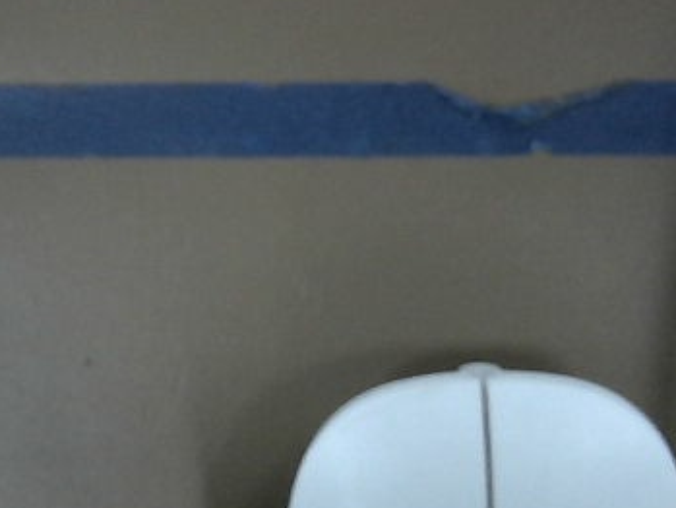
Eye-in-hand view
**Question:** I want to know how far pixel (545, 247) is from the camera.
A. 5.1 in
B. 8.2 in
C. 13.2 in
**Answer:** A. 5.1 in

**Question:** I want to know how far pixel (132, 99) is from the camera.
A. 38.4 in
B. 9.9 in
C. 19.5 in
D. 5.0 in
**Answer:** D. 5.0 in

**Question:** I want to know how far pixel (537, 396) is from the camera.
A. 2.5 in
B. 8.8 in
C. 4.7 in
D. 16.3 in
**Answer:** C. 4.7 in

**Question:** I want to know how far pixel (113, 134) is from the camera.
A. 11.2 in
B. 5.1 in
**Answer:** B. 5.1 in

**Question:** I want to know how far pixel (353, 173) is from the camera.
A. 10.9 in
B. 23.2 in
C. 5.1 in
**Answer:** C. 5.1 in

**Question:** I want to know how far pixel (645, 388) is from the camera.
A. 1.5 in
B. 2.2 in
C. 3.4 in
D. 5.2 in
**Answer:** D. 5.2 in

